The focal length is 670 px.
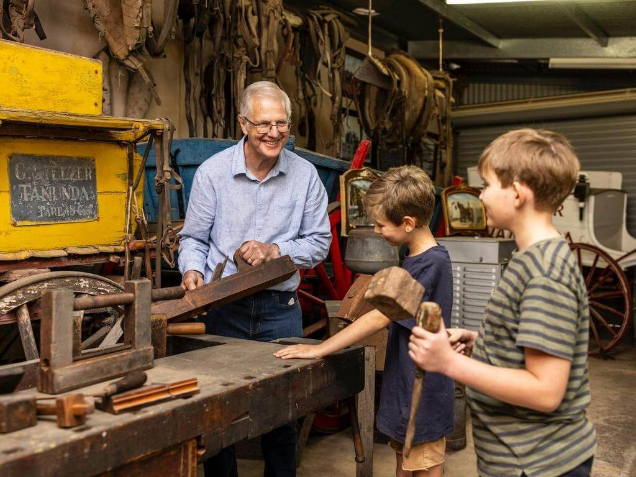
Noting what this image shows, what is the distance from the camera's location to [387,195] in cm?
224

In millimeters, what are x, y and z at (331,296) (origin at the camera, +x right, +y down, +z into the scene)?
(105, 438, 5055)

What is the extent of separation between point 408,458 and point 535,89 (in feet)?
30.8

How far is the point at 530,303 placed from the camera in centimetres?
138

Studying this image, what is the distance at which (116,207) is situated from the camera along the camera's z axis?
3.30 meters

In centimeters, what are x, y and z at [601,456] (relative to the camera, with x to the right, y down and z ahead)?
(168, 129, 397)

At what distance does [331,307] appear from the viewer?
412cm

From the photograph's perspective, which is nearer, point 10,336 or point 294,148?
point 10,336

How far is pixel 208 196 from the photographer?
271 centimetres

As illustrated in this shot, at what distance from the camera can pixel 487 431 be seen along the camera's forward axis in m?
1.54

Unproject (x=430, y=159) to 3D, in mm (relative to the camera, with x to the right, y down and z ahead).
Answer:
(1539, -1079, 9203)

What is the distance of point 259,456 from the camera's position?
12.5 ft

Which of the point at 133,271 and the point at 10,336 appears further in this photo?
the point at 10,336

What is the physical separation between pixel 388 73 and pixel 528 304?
5728 millimetres

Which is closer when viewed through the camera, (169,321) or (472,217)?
(169,321)

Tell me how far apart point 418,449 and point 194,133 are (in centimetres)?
378

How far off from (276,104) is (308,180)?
0.36m

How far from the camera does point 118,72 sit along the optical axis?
4.93m

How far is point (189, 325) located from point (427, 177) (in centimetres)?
99

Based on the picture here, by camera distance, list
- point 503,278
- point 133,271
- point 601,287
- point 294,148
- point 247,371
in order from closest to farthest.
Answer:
1. point 503,278
2. point 247,371
3. point 133,271
4. point 294,148
5. point 601,287

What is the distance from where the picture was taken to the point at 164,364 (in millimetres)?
1932

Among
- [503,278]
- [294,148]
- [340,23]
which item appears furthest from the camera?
[340,23]

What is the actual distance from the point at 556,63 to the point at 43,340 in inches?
337
